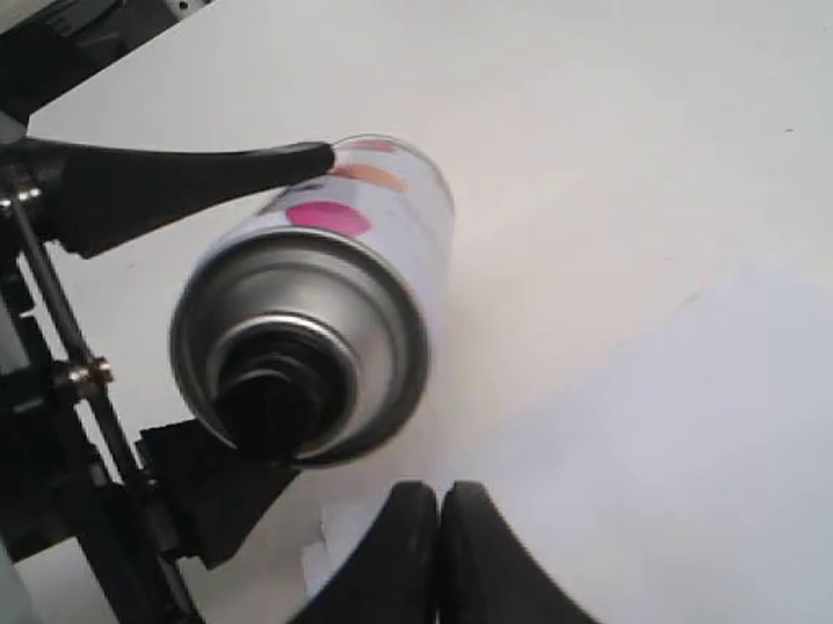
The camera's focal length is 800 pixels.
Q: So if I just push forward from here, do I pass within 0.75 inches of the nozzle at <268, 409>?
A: no
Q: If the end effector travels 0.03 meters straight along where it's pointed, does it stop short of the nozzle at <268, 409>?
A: yes
